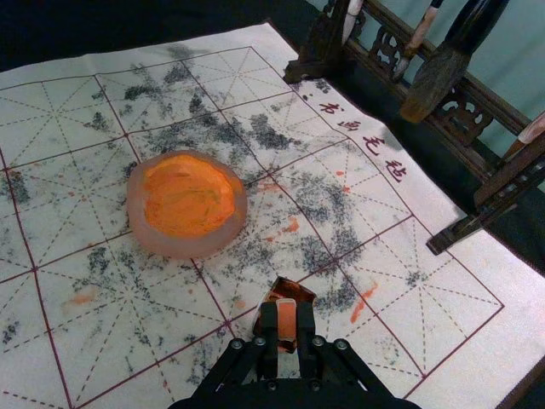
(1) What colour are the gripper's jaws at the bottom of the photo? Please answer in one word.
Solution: Black
(2) I'd like the distance from the camera to the block at (x=288, y=319). Give it in centimeters. A rough figure will do. Leave out the unit.
Solution: 15
(3) Who's farther from the camera here, the spot at (x=374, y=345) or the spot at (x=134, y=16)?
Solution: spot at (x=134, y=16)
(4) From the camera, how far is the spot at (x=148, y=166) in centimeters? A rough figure will do. Leave out the unit.
Solution: 28
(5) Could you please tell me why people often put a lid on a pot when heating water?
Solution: A lid keeps heat in, so the water boils sooner.
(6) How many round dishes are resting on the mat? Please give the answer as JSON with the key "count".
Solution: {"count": 1}
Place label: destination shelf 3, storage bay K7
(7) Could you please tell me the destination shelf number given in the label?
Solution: The destination shelf number is 3.
(8) Which would the camera see as farther away: the spot at (x=143, y=122) or the point at (x=302, y=290)?
Solution: spot at (x=143, y=122)
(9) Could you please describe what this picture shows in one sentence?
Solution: A gripper holds a small block over a pale, ink-stained mat printed with a grid, with a round dish of orange paint on it and a dark rack of brushes to the right.
